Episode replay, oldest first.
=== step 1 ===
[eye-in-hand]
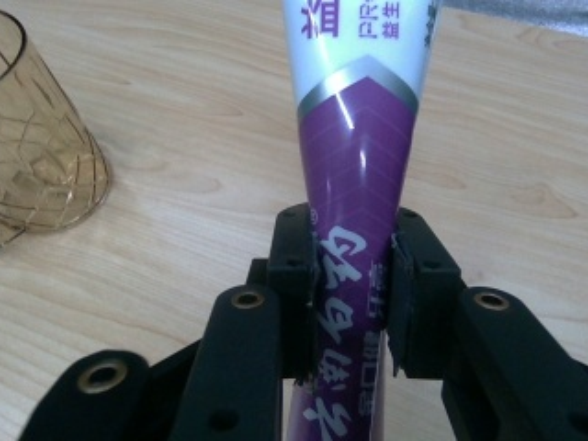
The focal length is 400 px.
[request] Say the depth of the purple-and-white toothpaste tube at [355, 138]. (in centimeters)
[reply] 8.0
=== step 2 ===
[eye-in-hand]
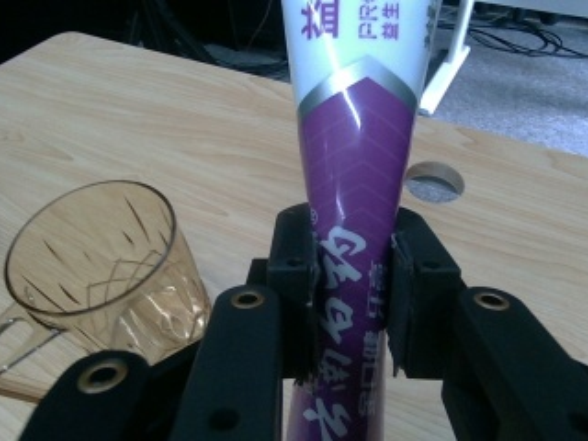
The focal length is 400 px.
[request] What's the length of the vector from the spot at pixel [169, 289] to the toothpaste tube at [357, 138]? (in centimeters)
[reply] 14.1
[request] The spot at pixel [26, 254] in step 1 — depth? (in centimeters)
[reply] 24.0
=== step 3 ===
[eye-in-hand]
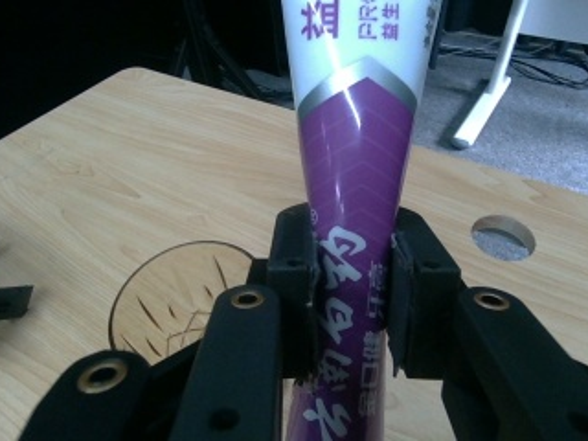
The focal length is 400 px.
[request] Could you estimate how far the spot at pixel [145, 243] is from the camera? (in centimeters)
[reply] 35.9
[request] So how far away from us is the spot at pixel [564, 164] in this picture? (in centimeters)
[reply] 123.0
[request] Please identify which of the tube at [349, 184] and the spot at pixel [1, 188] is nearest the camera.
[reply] tube at [349, 184]
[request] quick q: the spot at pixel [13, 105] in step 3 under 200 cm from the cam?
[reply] Yes
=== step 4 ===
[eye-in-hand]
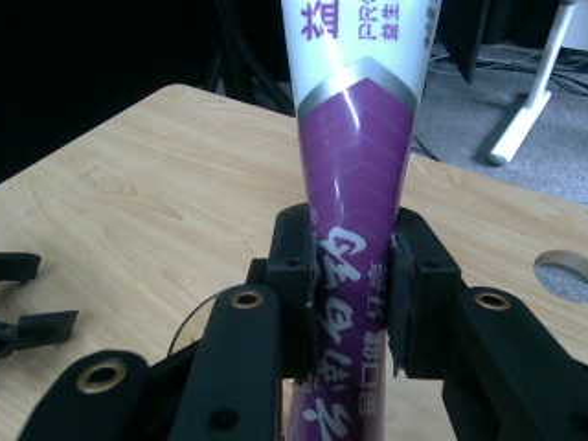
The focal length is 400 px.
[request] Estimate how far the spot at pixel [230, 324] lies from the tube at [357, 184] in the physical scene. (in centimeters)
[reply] 3.8
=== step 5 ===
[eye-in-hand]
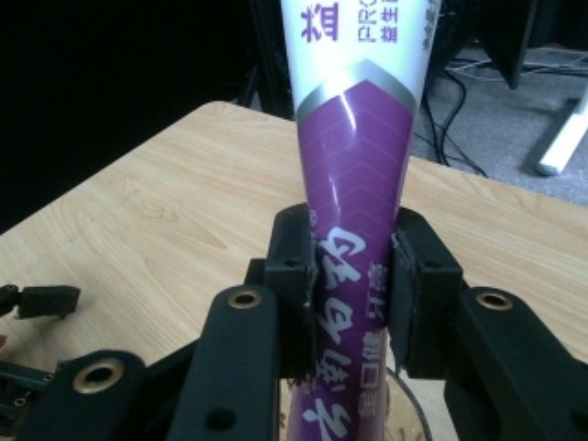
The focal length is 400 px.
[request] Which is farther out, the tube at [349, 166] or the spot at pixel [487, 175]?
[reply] spot at pixel [487, 175]
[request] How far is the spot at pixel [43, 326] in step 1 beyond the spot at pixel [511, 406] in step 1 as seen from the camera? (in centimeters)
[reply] 16.5
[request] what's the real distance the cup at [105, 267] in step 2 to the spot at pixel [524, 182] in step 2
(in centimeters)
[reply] 32.4
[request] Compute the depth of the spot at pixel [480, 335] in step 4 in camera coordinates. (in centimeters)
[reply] 6.3
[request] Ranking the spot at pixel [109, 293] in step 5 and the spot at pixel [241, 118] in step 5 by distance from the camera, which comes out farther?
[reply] spot at pixel [241, 118] in step 5
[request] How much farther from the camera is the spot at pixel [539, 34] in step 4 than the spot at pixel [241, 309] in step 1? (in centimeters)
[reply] 161.5
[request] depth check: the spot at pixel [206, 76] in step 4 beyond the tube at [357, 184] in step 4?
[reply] Yes
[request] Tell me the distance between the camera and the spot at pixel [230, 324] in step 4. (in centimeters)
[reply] 6.5
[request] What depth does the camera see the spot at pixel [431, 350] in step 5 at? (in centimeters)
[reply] 7.9
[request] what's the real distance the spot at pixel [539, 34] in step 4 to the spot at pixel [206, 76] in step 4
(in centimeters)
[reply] 142.6
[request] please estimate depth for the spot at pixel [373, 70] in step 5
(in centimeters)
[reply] 7.6
